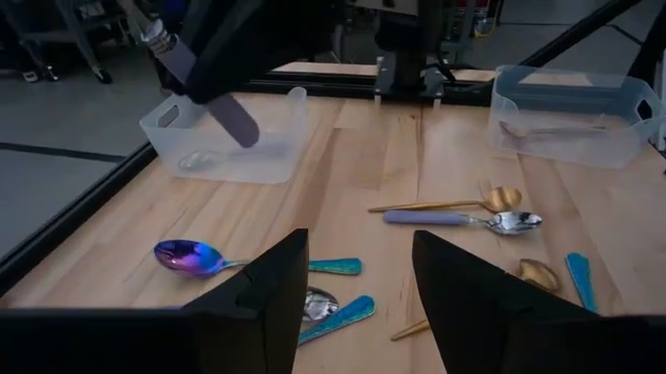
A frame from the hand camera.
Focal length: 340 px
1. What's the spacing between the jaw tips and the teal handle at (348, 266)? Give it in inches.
9 inches
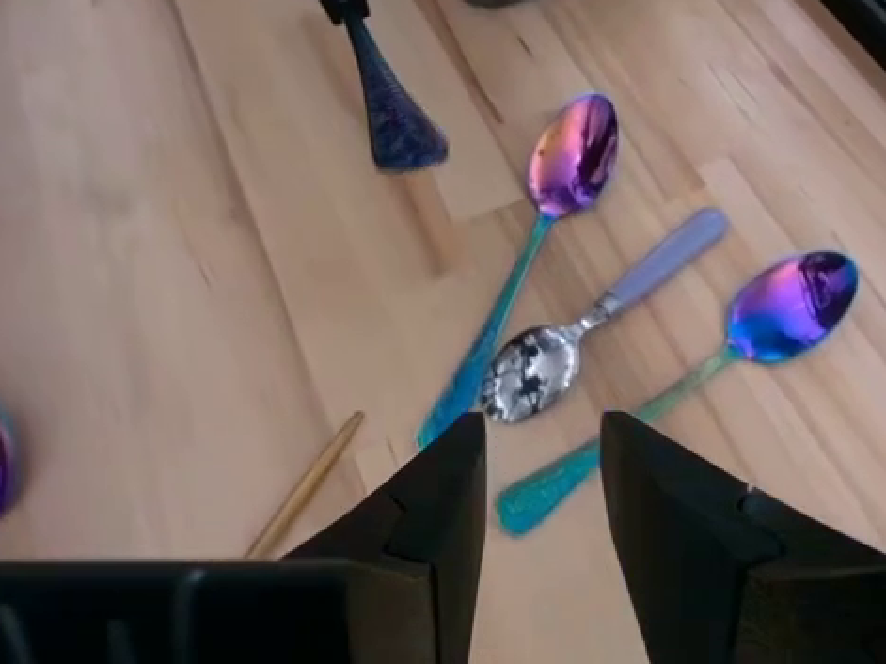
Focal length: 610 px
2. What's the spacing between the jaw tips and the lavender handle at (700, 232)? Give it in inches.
9 inches
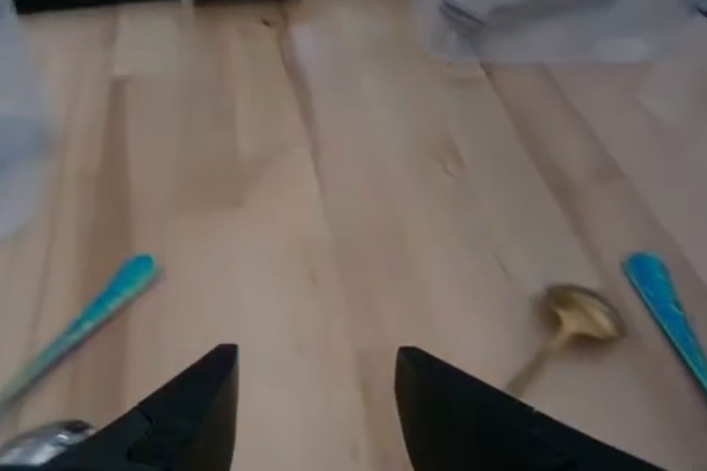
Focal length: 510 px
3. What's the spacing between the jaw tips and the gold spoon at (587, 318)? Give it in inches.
8 inches
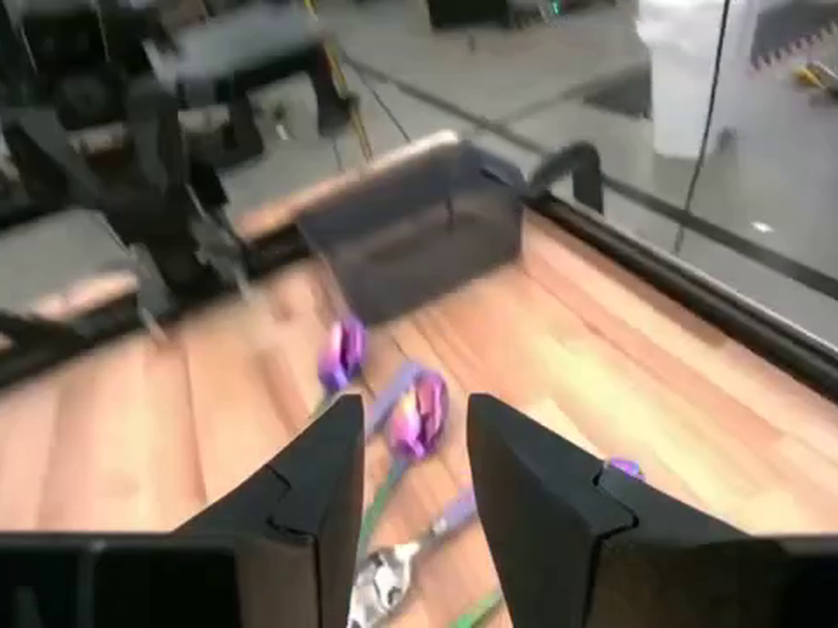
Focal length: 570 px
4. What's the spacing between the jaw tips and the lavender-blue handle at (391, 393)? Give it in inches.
13 inches
